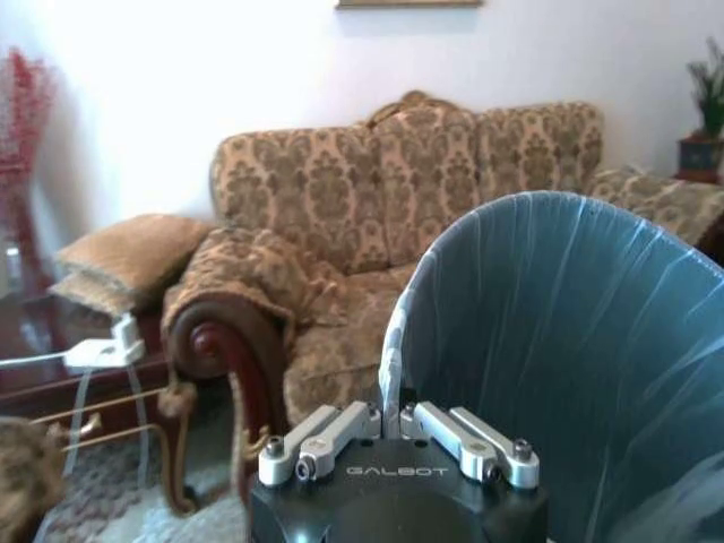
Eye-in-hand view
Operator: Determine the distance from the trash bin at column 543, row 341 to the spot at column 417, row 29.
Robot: approx. 1.97 m
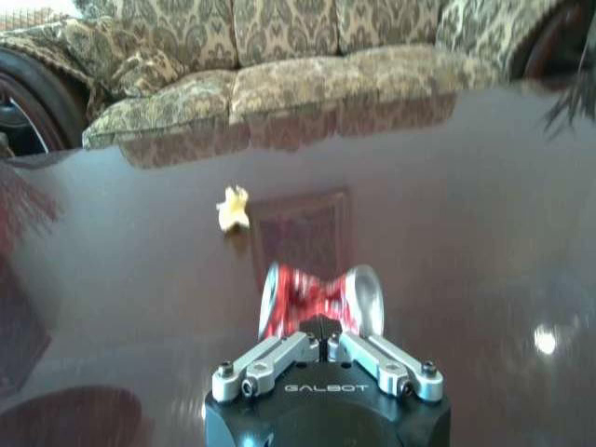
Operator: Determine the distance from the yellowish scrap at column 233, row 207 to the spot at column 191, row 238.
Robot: approx. 0.07 m
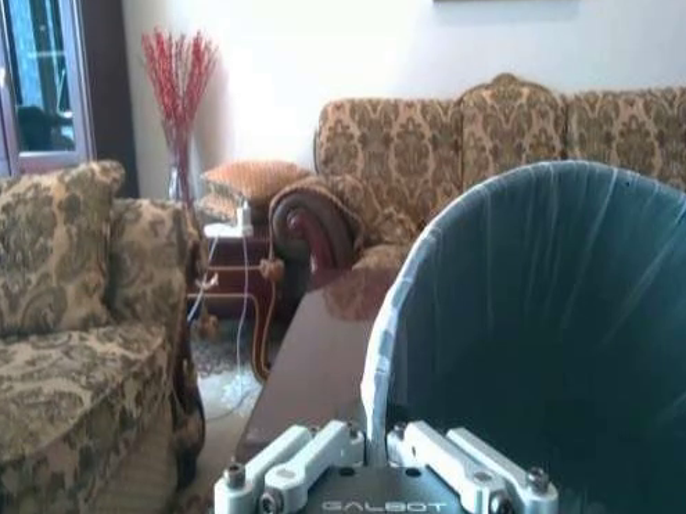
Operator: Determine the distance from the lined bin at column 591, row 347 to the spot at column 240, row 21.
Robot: approx. 2.68 m
